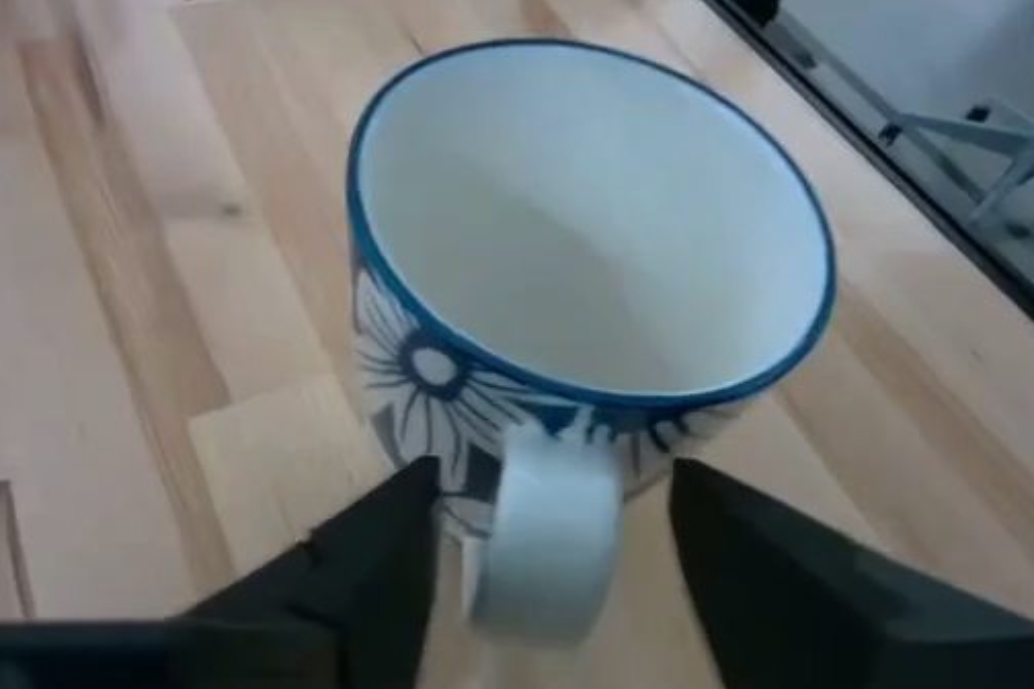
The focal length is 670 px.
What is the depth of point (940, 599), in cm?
6.3
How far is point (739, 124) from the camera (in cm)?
11.7
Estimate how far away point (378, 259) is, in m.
0.095
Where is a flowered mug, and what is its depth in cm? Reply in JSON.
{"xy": [595, 249], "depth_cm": 13.6}
